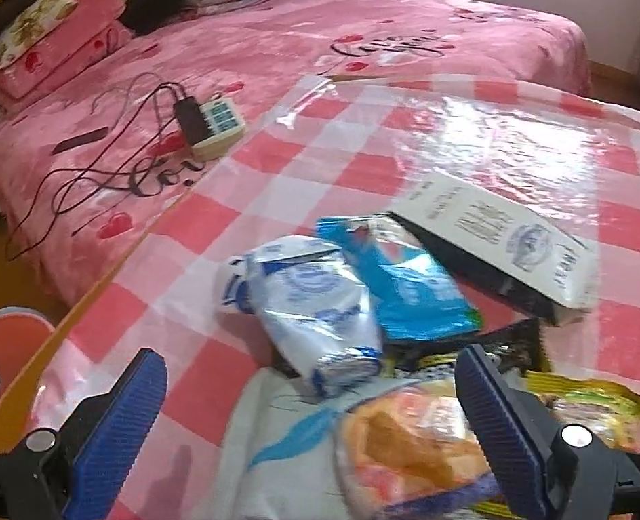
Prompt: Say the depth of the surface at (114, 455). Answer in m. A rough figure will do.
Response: 0.08m

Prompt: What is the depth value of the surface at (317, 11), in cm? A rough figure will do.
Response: 141cm

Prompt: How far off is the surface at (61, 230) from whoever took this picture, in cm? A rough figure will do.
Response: 55cm

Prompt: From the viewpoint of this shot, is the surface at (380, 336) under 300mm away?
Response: yes

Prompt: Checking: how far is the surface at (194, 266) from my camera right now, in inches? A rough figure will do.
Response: 12in

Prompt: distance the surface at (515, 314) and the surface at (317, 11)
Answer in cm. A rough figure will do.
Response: 155cm

